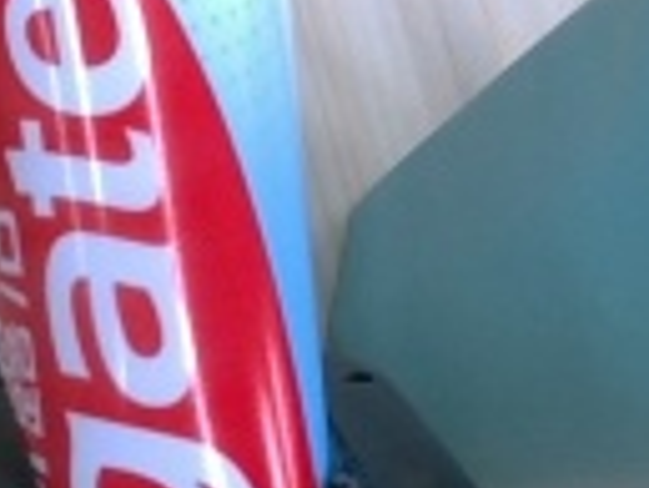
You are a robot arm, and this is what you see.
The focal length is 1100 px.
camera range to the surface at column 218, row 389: 7.4 cm.
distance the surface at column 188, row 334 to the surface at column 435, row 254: 12.2 cm.
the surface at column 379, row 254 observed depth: 20.9 cm.
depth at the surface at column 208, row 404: 7.4 cm.
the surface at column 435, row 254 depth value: 19.2 cm.
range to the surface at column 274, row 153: 7.7 cm.
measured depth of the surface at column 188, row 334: 7.3 cm.
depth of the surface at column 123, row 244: 7.2 cm.
